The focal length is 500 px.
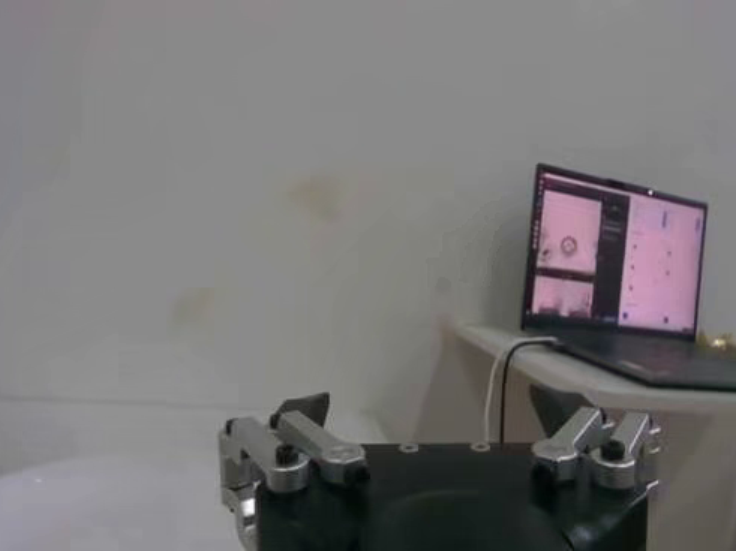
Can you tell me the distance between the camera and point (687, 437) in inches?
34.36

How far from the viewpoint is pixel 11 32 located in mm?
652

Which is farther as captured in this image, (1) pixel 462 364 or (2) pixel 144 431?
(1) pixel 462 364

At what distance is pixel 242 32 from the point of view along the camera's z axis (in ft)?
2.28

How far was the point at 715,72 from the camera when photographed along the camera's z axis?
0.85 meters

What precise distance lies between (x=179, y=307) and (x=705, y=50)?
3.257 ft

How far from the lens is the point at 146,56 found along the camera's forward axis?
2.224 ft

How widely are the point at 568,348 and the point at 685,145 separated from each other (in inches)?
20.81

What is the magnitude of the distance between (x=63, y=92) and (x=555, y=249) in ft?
2.31

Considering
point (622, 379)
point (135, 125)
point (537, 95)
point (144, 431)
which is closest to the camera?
point (622, 379)

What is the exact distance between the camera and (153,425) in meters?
0.63

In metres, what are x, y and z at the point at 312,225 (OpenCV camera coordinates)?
(-0.079, -0.073, 0.736)

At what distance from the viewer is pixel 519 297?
811 mm

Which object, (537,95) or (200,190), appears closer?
(200,190)

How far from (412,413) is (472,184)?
1.246 feet

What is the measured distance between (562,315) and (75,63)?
0.75 meters

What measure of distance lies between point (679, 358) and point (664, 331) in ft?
0.64

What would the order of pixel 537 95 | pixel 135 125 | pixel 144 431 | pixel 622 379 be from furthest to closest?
pixel 537 95
pixel 135 125
pixel 144 431
pixel 622 379

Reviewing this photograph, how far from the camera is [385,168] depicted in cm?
75.1

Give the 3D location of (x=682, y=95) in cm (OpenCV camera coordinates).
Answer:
(56.8, -32.6, 84.4)

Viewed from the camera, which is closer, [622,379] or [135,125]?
[622,379]

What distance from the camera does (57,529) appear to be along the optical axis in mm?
401

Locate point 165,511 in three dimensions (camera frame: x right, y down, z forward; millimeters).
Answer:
(-176, 206, 441)
